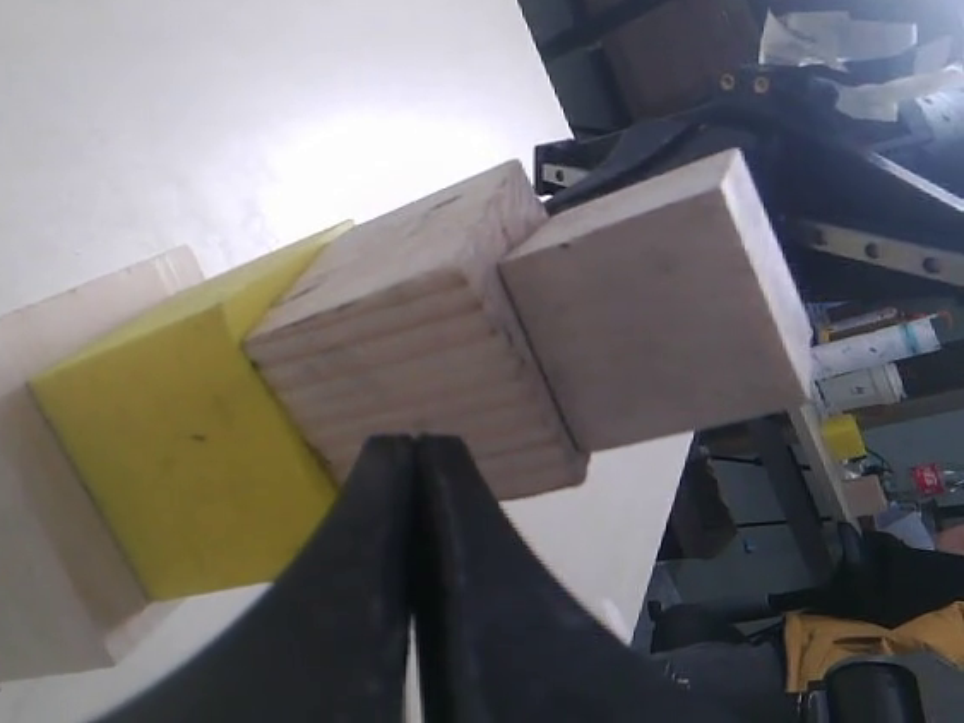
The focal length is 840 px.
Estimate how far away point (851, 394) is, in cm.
180.9
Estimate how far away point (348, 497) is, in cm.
9.5
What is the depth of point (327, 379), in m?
0.16
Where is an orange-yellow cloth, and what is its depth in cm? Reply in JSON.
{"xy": [817, 641], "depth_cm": 134.9}
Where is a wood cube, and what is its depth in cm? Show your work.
Pixel: (394, 336)
Opposite edges: (261, 369), (521, 329)
Apparent size = sqrt((521 - 261)^2 + (369 - 329)^2) = 263 px
Real size ≈ 5.2 cm
Depth = focal length * real size / apparent size = 840 * 5.2 / 263 = 16.6 cm
